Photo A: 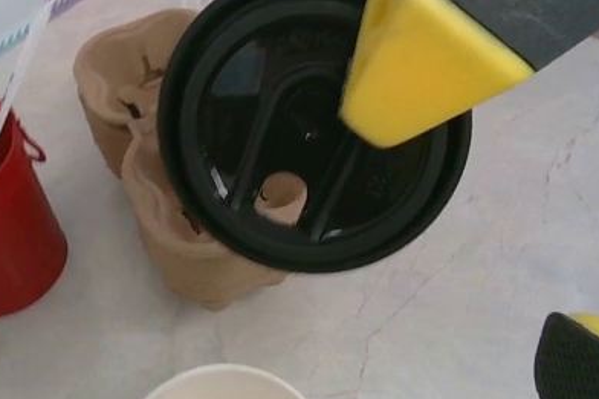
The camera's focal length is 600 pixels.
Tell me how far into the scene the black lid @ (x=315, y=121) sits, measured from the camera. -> Around 164 mm.
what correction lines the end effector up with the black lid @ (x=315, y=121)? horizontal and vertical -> The offset is 21 mm to the right and 1 mm up.
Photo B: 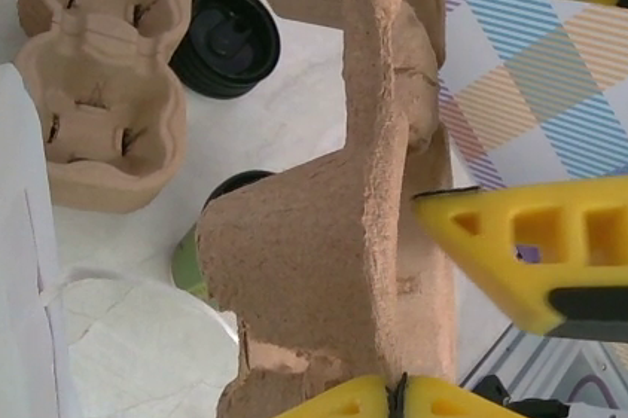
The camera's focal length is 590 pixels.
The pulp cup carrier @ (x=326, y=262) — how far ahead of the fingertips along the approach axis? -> Estimated 11 mm.
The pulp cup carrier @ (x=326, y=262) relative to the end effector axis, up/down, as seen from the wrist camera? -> Move 21 mm up.
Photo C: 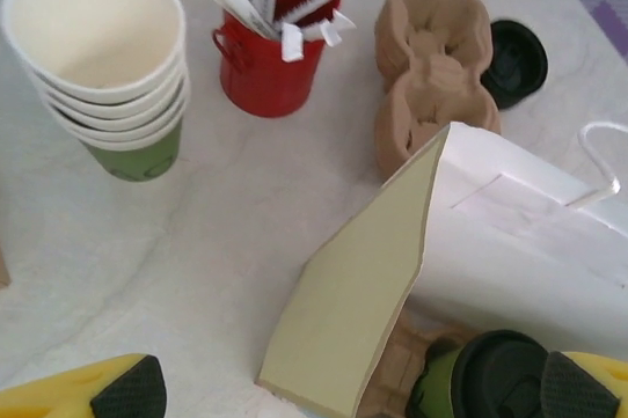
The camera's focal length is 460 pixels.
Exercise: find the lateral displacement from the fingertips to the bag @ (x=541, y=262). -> Looks like 102 mm to the right.
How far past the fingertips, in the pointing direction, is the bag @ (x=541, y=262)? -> Still 135 mm.
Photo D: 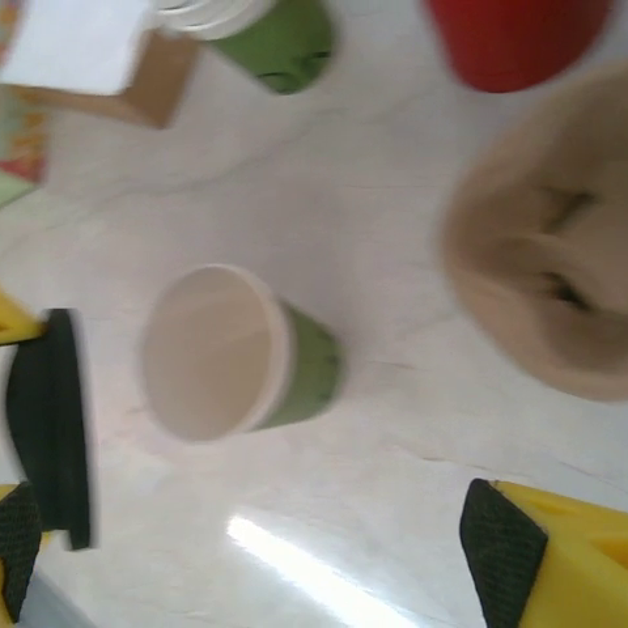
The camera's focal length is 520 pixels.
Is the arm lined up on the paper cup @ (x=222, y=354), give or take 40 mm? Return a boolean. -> False
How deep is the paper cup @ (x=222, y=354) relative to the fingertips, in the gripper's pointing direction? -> Roughly 191 mm ahead of the tips.
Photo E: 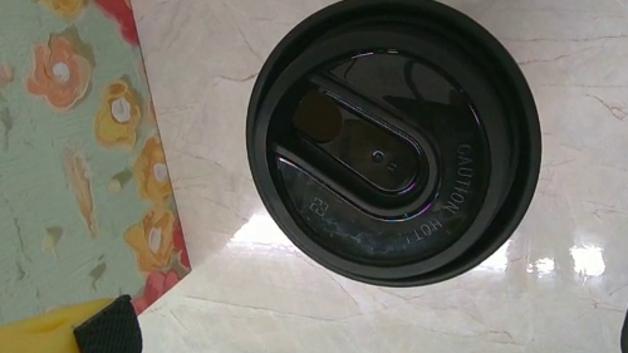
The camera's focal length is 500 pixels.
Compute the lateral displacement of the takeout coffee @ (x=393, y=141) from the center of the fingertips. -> 4 mm to the right or so.
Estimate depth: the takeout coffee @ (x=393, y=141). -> It's 136 mm away.
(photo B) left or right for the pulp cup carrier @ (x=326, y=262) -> Looks like left.
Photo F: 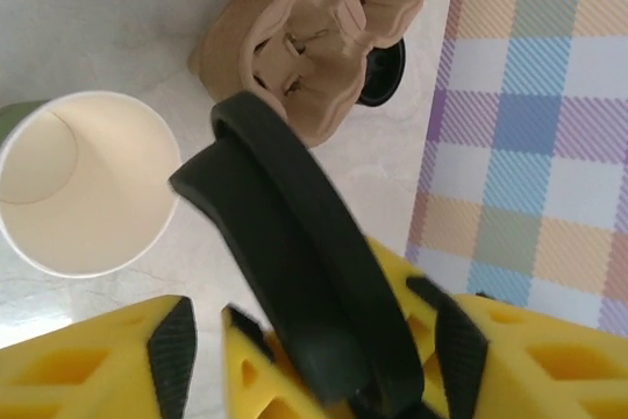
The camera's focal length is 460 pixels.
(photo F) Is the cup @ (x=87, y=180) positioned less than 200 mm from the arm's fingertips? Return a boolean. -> False
